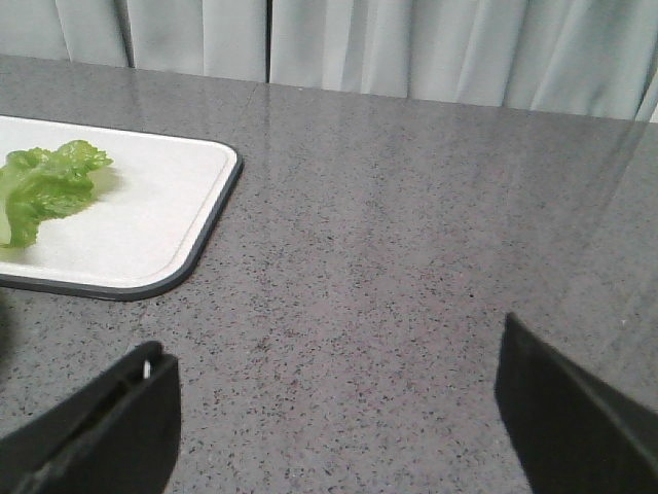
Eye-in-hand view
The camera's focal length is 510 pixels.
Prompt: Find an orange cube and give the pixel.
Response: not found

Prompt: How far left or right of the fingertips is the white tray at (154, 232)? Round it. Write numbers in words.
Response: left by six inches

Prompt: Point to the lettuce.
Response: (46, 187)

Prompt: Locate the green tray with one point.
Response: not in the image

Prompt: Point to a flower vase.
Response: flower vase not visible

